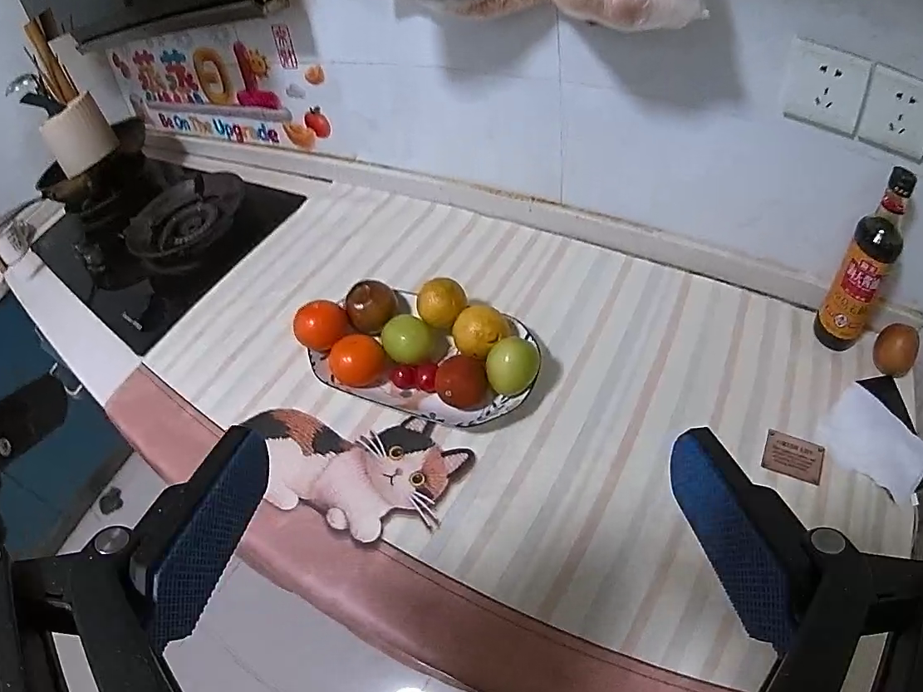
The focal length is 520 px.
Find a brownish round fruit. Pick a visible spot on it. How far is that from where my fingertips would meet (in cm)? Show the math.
Where the fingertips would meet: pixel (471, 430), depth ≈ 12.9 cm
Brownish round fruit: pixel (459, 381), depth ≈ 51.1 cm
Forward = object depth - fingertip depth = 51.1 - 12.9 = 38.2 cm
Right of the fingertips ≈ -0.9 cm
Down from the fingertips ≈ 5.7 cm
Straight-line distance = √(forward² + right² + down²) = √(38.2² + (-0.9)² + 5.7²) = 38.6 cm
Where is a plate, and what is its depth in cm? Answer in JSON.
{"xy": [418, 404], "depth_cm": 54.8}
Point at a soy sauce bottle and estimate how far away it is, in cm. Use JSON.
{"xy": [842, 317], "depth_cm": 49.7}
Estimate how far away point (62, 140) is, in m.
0.830
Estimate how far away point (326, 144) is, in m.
0.878
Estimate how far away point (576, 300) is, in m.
0.646
